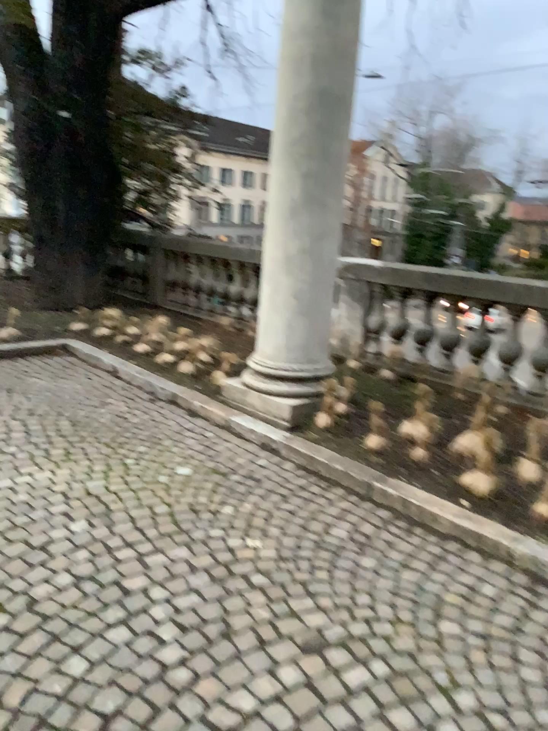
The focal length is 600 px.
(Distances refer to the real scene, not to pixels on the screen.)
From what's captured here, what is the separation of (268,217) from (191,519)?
2.09m

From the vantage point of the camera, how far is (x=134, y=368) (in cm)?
486

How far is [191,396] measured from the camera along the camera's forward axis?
4.36 m

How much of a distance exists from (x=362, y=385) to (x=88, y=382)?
2.12 metres

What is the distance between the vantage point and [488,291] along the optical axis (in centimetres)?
463

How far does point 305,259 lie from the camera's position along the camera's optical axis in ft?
13.0

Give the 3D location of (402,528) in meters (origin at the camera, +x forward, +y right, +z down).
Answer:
(3.07, 0.66, 0.87)

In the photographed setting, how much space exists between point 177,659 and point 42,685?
420 mm

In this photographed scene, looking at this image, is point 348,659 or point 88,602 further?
point 88,602

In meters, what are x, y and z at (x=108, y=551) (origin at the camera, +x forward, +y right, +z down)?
(2.60, -0.71, 0.83)

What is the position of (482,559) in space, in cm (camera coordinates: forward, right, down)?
(283, 98, 95)

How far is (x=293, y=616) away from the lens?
7.53ft

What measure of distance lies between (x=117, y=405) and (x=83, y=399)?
26 cm

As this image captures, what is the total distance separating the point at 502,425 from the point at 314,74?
8.73 ft

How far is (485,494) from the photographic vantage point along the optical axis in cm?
328

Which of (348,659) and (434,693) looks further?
(348,659)

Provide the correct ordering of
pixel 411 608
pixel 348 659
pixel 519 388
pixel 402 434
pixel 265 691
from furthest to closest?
pixel 519 388 → pixel 402 434 → pixel 411 608 → pixel 348 659 → pixel 265 691

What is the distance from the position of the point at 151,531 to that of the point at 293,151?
8.15 feet

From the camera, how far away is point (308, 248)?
13.0 ft

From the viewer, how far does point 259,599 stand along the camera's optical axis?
7.80ft

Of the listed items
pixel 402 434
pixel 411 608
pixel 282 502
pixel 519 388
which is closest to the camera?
pixel 411 608

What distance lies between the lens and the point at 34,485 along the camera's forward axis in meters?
3.10

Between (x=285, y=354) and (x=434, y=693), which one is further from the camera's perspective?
(x=285, y=354)
